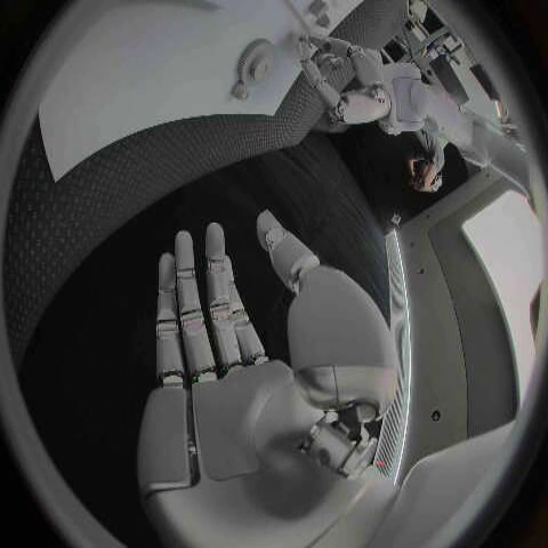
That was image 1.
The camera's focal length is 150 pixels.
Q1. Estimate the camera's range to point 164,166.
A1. 16.7 centimetres

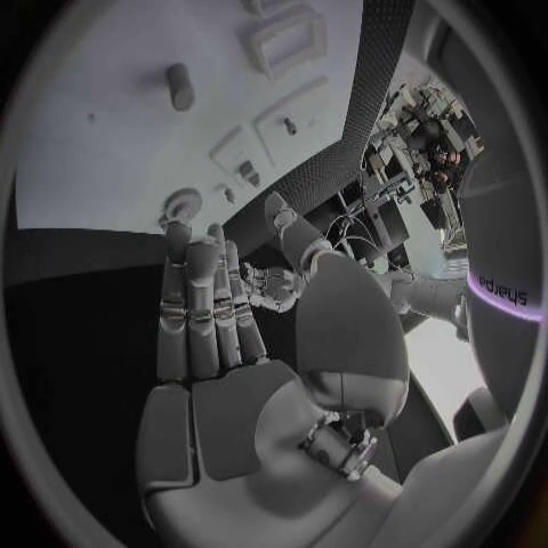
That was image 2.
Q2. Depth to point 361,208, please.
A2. 107.3 centimetres

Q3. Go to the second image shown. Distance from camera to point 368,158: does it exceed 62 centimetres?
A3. yes

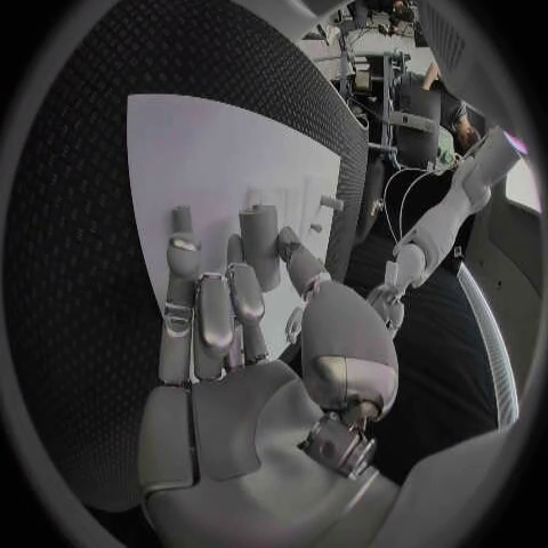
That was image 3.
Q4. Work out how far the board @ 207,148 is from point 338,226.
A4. 40.6 centimetres

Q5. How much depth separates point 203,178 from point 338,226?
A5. 30.8 centimetres

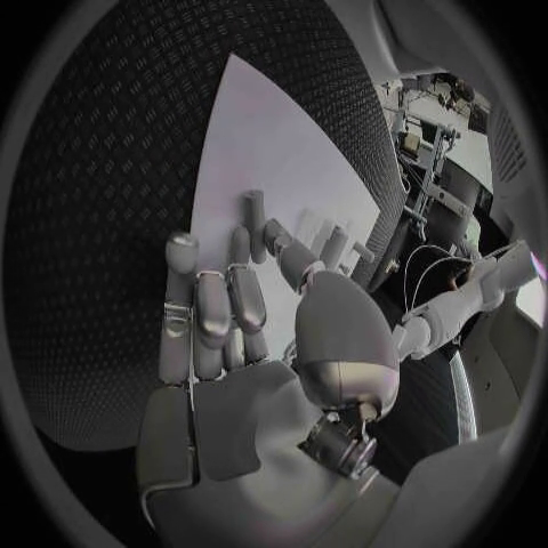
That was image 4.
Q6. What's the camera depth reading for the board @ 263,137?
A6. 9.7 centimetres

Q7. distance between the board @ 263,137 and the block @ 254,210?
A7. 4.6 centimetres

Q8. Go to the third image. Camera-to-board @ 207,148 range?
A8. 10.8 centimetres

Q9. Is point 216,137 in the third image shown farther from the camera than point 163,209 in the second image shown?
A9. no

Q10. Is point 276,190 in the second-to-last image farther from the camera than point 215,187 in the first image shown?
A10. no

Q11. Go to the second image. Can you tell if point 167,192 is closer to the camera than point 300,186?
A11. yes

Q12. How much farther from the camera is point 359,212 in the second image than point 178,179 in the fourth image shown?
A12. 105.1 centimetres

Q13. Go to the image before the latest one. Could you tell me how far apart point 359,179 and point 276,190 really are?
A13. 47.6 centimetres

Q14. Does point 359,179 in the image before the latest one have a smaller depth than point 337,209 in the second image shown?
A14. yes

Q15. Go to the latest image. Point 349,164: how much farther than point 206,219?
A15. 6.7 centimetres

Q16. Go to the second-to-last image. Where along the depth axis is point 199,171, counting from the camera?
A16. 11.0 centimetres

